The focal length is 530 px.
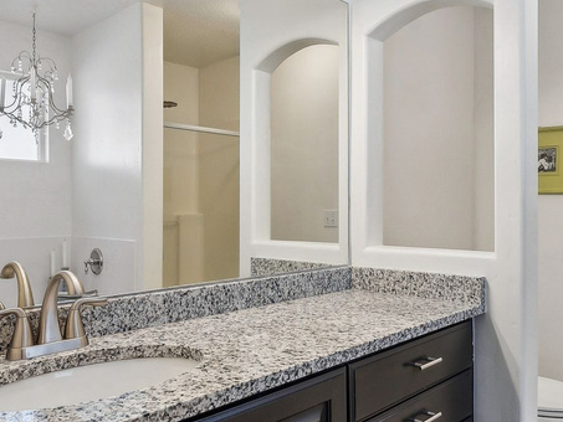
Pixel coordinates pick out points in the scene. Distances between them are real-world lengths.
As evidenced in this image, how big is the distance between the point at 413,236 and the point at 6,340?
1.77 meters

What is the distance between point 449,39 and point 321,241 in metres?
1.46

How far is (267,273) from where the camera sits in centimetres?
187

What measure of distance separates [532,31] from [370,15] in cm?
64

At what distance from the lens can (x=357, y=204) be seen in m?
2.01

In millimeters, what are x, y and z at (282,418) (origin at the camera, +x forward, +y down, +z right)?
(1078, 419, 12)

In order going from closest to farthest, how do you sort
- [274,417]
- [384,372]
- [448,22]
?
[274,417] → [384,372] → [448,22]

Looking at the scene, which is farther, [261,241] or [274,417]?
[261,241]

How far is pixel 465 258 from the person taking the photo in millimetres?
1652

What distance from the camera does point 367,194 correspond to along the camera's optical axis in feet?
6.51

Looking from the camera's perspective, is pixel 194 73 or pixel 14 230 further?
pixel 194 73

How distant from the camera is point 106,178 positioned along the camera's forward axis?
1.49 metres

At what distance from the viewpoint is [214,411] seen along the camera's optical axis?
0.98m

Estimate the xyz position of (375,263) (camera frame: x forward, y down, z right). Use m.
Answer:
(1.94, 0.20, 0.37)

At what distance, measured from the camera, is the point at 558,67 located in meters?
2.35

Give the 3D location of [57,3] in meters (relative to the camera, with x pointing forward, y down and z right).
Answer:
(1.42, -0.51, -0.52)

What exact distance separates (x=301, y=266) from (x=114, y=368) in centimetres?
80

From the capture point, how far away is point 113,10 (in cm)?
151

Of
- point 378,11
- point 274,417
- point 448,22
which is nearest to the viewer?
point 274,417

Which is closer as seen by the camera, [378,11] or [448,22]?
[378,11]

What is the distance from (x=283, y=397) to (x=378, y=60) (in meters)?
1.42

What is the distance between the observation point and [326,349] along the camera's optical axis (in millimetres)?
1179

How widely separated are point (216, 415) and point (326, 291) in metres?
1.00
